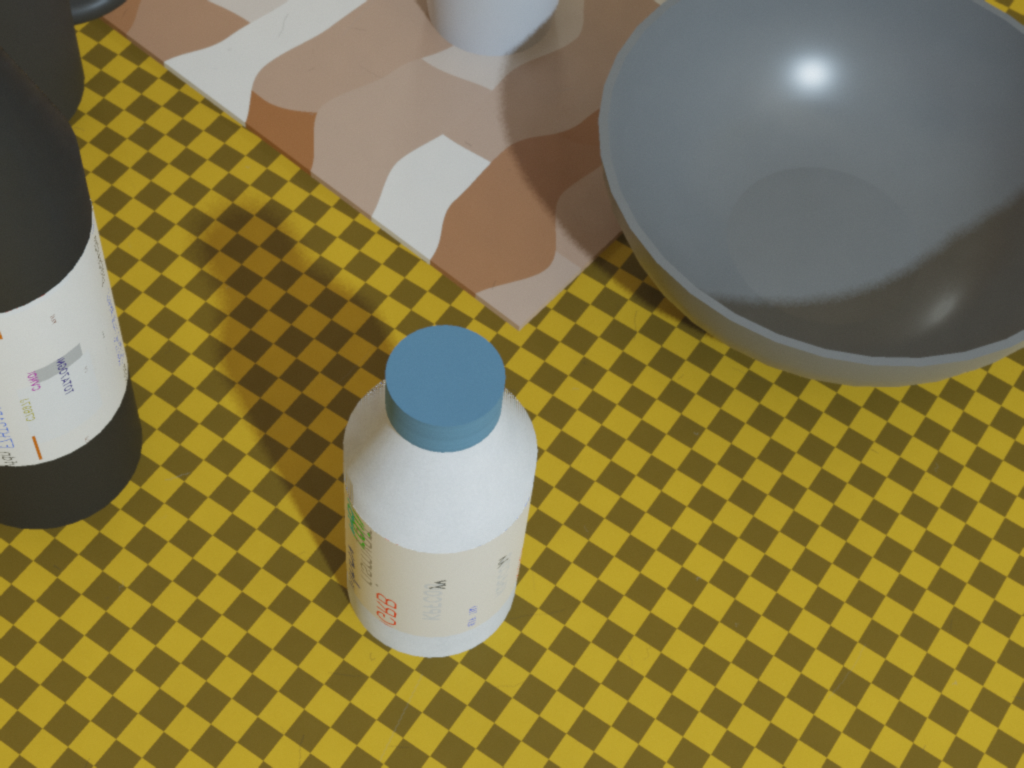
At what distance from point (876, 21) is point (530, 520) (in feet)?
0.736

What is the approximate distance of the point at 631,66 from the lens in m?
0.571

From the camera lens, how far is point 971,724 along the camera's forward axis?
510 millimetres

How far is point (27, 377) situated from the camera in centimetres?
45.3

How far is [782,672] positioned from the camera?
51.5 centimetres

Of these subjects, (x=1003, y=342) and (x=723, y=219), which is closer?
(x=1003, y=342)

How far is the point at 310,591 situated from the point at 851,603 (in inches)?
6.60

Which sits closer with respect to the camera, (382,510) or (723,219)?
(382,510)

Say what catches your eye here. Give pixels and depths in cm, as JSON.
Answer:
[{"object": "bottle", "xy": [437, 494], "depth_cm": 43.5}]

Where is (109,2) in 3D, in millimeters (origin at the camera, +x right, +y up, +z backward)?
(-143, 136, -606)

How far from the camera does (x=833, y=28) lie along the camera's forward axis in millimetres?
610

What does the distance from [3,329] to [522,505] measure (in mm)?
142

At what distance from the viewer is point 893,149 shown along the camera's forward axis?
61.5 centimetres

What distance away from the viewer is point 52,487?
1.651 ft

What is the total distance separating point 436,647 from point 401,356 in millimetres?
115

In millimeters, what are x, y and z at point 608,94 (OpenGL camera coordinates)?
(31, 94, -554)

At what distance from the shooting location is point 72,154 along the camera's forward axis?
422mm

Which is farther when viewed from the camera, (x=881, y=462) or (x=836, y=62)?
(x=836, y=62)
